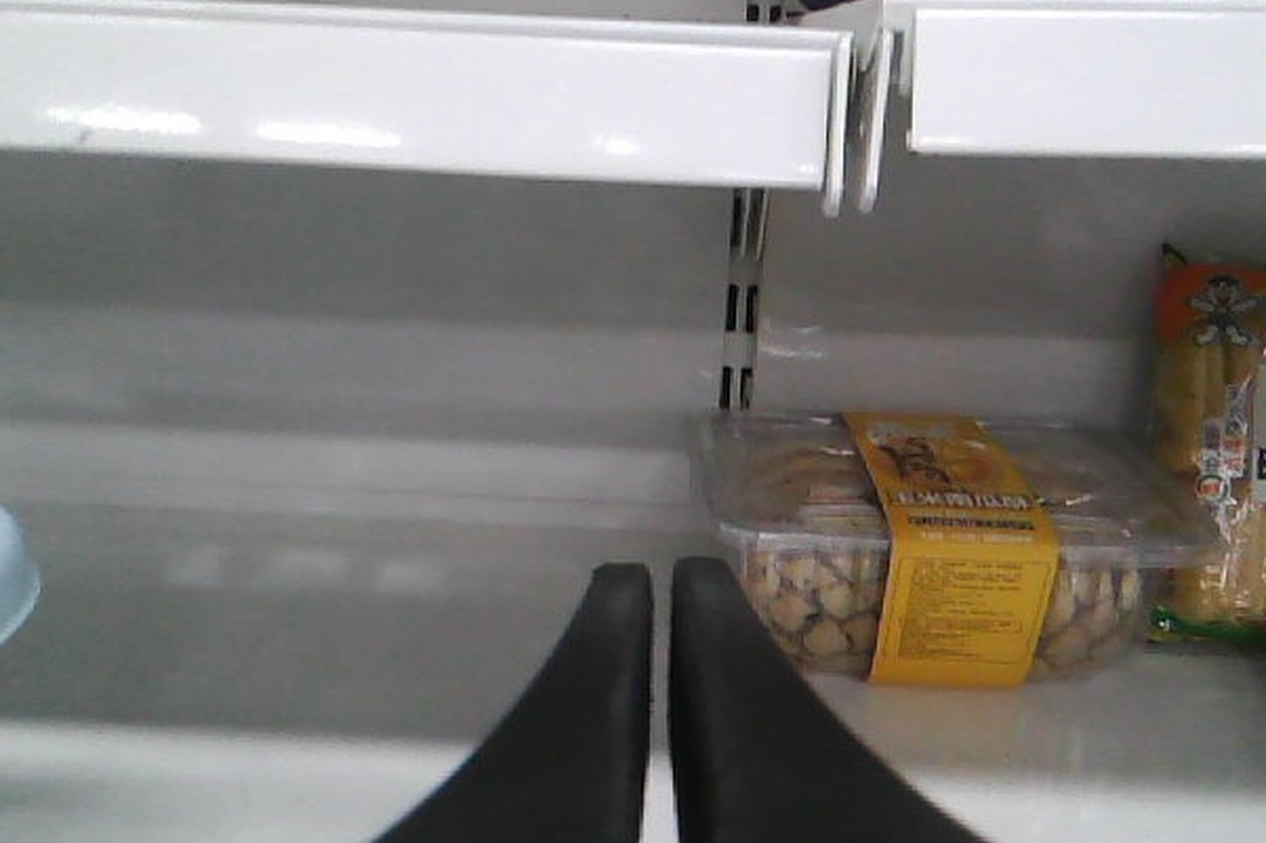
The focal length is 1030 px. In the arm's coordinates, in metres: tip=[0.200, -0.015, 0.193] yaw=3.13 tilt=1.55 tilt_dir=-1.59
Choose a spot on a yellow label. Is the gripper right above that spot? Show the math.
Yellow label: pixel (976, 539)
Spot straight below the gripper: below the image
Offset right in the image: about 0.151 m
Offset up in the image: about 0.292 m
Image right, in the arm's axes = (cos(yaw), sin(yaw)) = (cos(3.13), sin(3.13)) = (-1.000, 0.012)
Image up, in the arm's axes = (-sin(yaw), cos(yaw)) = (-0.012, -1.000)
Move = offset right * image right + offset up * image up = 0.151 * (-1.000, 0.012) + 0.292 * (-0.012, -1.000) = (-0.155, -0.290) m
Target = tip + move = (0.200, -0.015) + (-0.155, -0.290) = (0.045, -0.305) m
Distance to move = sqrt((-0.155)^2 + (-0.290)^2) = 0.329 m
Lined up (within 0.02 m)? 0.329 >= 0.02, so no
